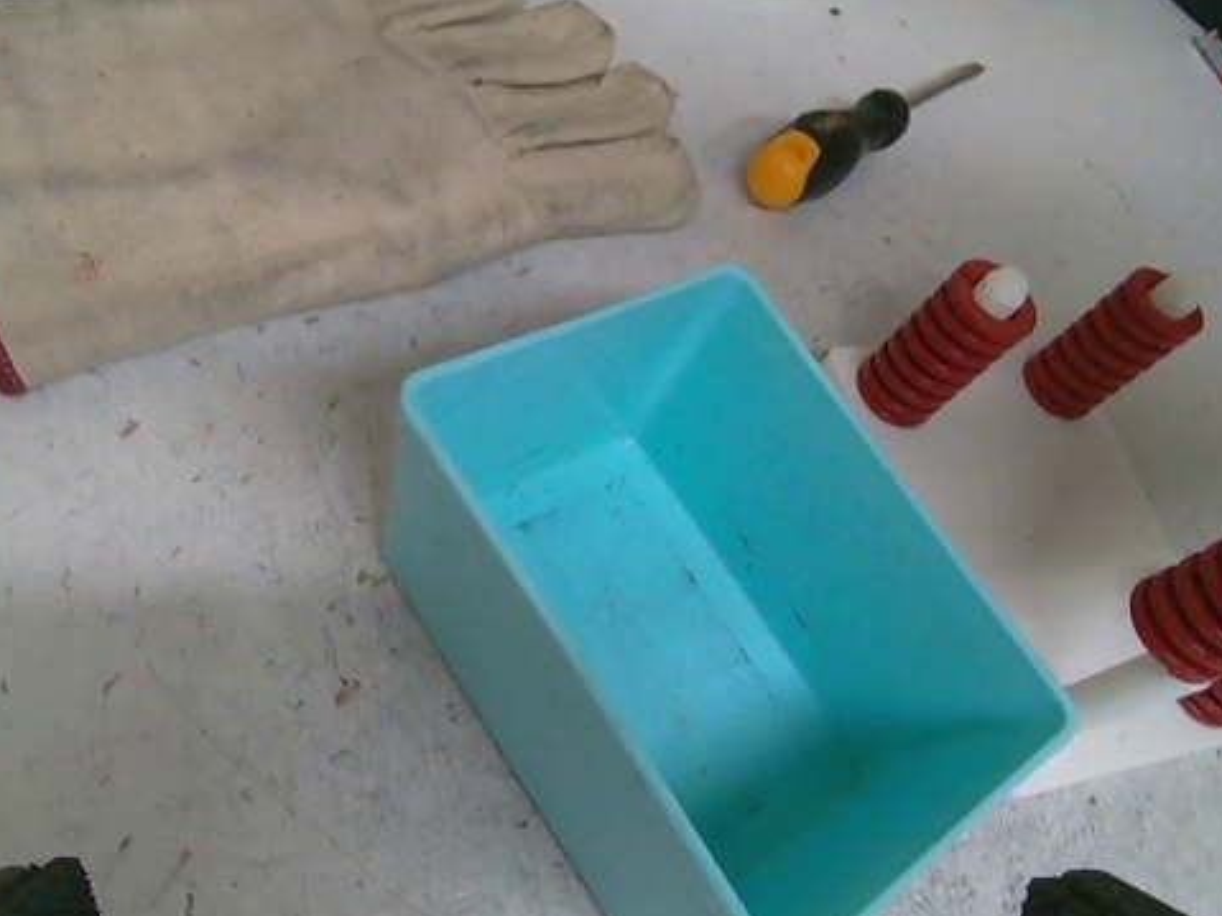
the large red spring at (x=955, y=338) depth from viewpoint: 0.302 m
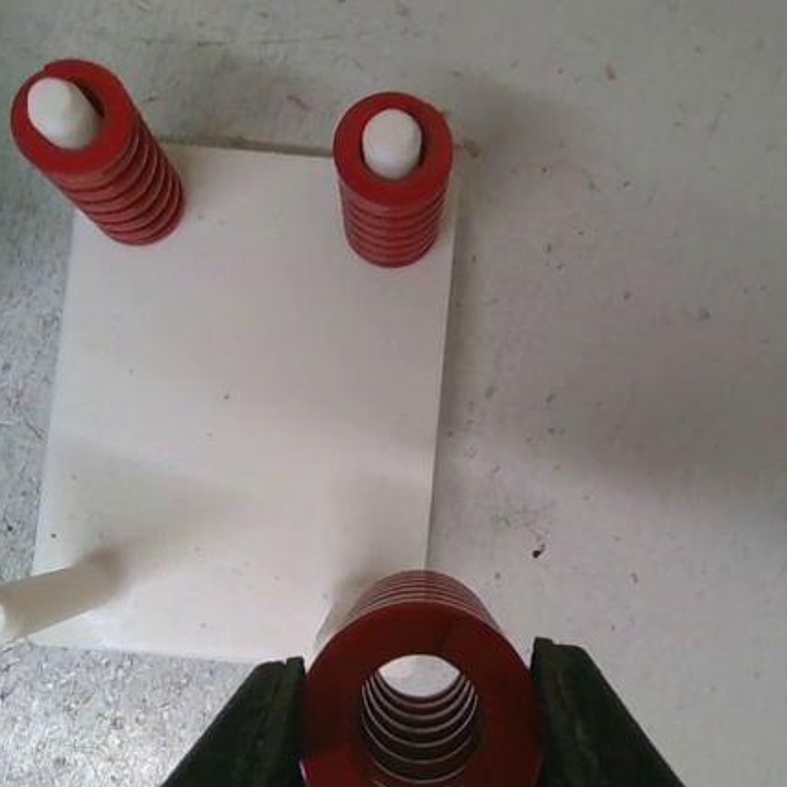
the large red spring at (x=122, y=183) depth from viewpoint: 0.188 m
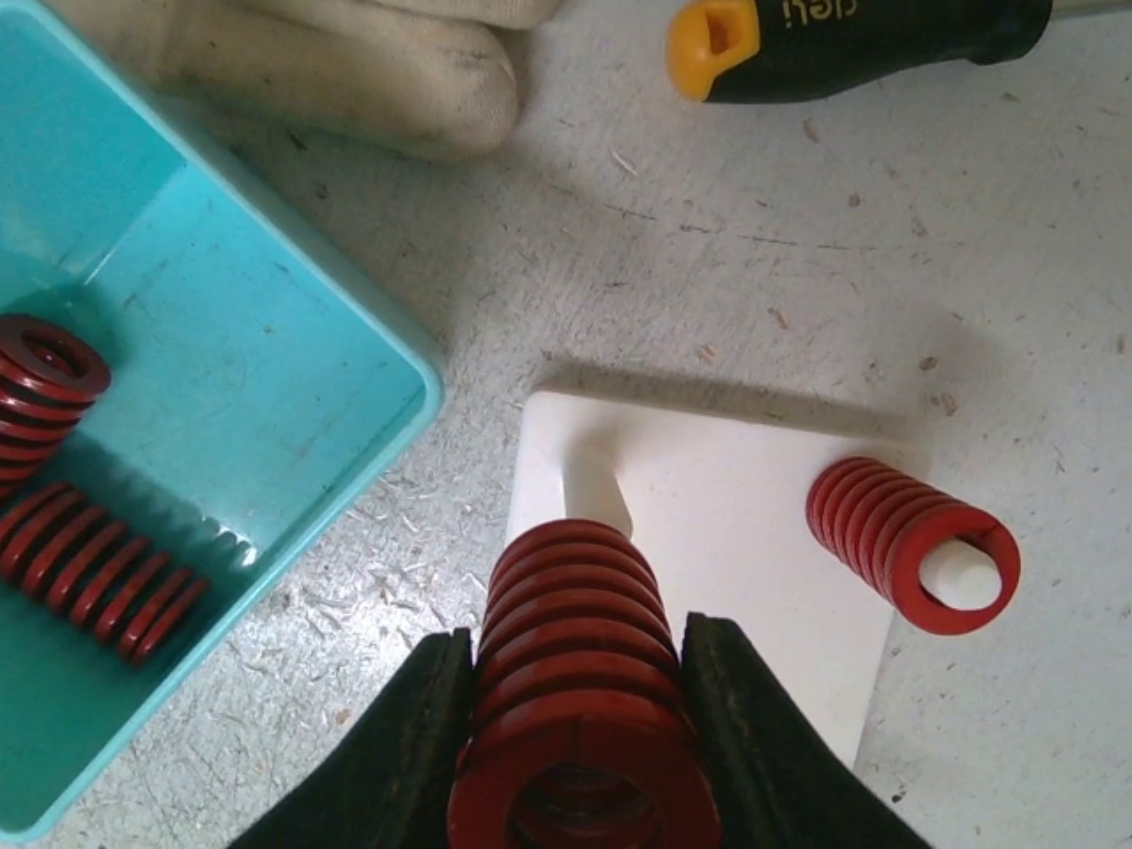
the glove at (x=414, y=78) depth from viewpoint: 0.173 m
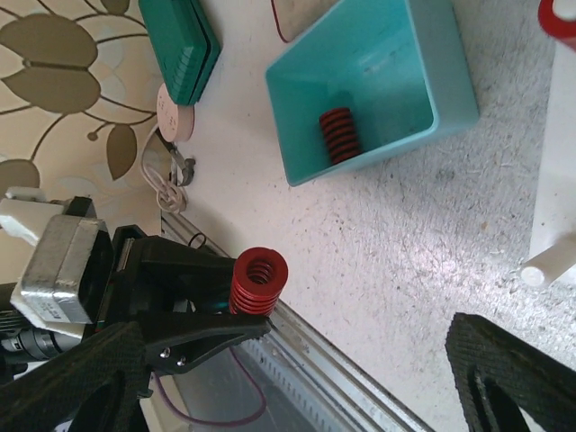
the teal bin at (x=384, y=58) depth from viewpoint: 0.290 m
